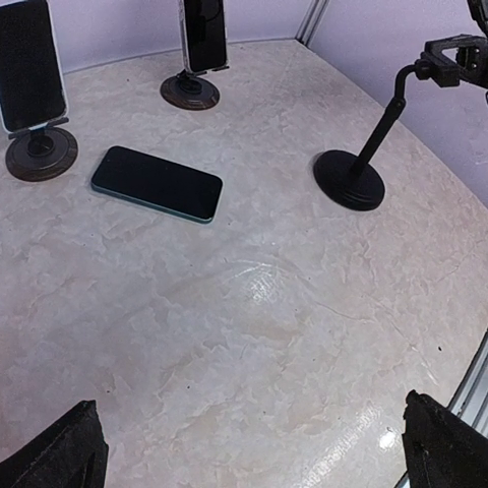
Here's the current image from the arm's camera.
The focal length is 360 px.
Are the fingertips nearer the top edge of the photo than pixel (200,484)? yes
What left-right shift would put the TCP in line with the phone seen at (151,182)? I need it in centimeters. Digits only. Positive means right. -11
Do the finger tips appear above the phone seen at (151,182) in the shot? no
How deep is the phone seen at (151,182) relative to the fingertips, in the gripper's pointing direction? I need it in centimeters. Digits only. 33
